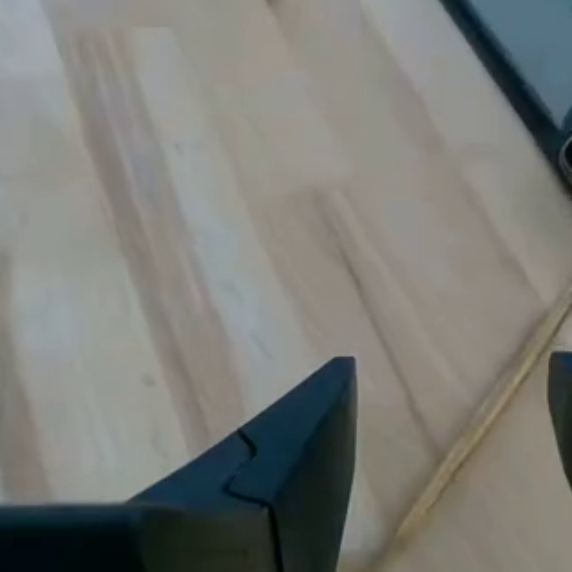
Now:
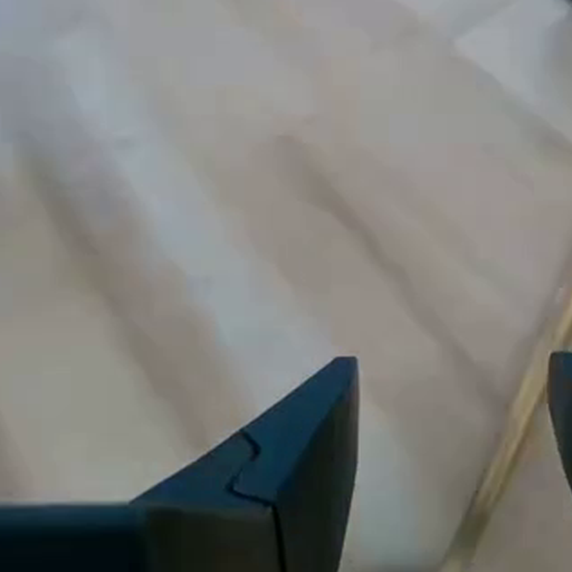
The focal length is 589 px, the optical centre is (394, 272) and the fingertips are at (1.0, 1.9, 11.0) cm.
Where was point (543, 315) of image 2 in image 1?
[483, 395]
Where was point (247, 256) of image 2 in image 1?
[266, 277]
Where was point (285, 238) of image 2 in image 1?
[300, 272]
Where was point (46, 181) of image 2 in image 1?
[103, 145]
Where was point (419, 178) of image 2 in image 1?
[412, 261]
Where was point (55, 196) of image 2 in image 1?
[108, 161]
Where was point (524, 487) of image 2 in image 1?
[441, 522]
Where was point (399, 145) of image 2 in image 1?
[403, 230]
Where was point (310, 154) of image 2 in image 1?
[333, 210]
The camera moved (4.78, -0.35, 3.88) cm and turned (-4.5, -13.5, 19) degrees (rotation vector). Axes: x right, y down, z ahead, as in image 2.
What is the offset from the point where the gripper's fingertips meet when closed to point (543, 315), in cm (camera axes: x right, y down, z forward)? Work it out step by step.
In image 1: (483, 395)
Lens distortion: small
With the camera's turn undone = (483, 395) rotated by (4.5, 13.5, -19) degrees = (659, 294)
Parallax in x = 659 − 543 = 116 px
Pixels from centre = 659 − 394 = 265 px
Depth = (focal length × move right − pixels from centre × move ahead) ÷ parallax = (589 × 4.78 − 265 × 3.88) ÷ 116 = (2815.42 − 1028.2) ÷ 116 = 1787.22 ÷ 116 = 15.4 cm
Right of the camera = (x − centre x) × depth ÷ focal length = (543 − 394) × 15.4 ÷ 589 = 3.9 cm
Down from the camera = (y − centre y) × depth ÷ focal length = (315 − 272) × 15.4 ÷ 589 = 1.1 cm
Offset = (right, down, depth) − fingertips = (3.9, 1.1, 15.4) − (1.0, 1.9, 11.0) = (2.9, -0.8, 4.4) cm
Would the fingertips close on that exact spot? no
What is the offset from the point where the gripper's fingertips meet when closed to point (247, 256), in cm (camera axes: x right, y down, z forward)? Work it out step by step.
In image 1: (266, 277)
Lens distortion: small
With the camera's turn undone = (266, 277) rotated by (4.5, 13.5, -19) degrees = (405, 250)
Parallax in x = 405 − 247 = 158 px
Pixels from centre = 405 − 394 = 11 px
Depth = (focal length × move right − pixels from centre × move ahead) ÷ parallax = (589 × 4.78 − 11 × 3.88) ÷ 158 = (2815.42 − 42.68) ÷ 158 = 2772.74 ÷ 158 = 17.5 cm
Right of the camera = (x − centre x) × depth ÷ focal length = (247 − 394) × 17.5 ÷ 589 = -4.4 cm
Down from the camera = (y − centre y) × depth ÷ focal length = (256 − 272) × 17.5 ÷ 589 = -0.5 cm
Offset = (right, down, depth) − fingertips = (-4.4, -0.5, 17.5) − (1.0, 1.9, 11.0) = (-5.4, -2.4, 6.5) cm
Would the fingertips close on that exact spot? no
